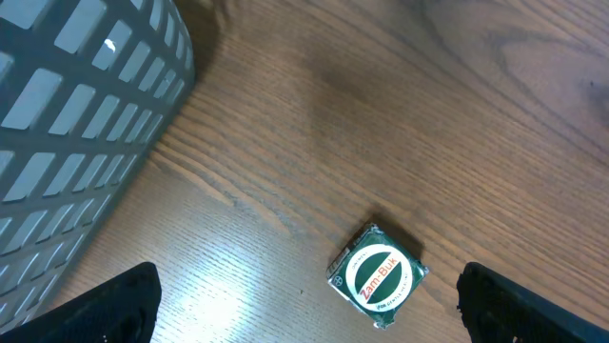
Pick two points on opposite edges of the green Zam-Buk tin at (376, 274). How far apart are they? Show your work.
Actual size: about 6.2 cm
Endpoints: (352, 303), (401, 247)
Apparent size = sqrt((401 - 352)^2 + (303 - 247)^2) = 74 px
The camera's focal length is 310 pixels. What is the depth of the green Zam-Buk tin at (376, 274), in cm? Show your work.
Distance = focal length * actual size / apparent size = 310 * 6.2 / 74 = 26.0 cm
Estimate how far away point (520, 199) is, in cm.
29.2
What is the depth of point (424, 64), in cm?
29.4
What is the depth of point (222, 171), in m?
0.289
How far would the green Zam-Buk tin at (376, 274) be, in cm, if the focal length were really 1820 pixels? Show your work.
Distance = focal length * actual size / apparent size = 1820 * 6.2 / 74 = 152.5 cm
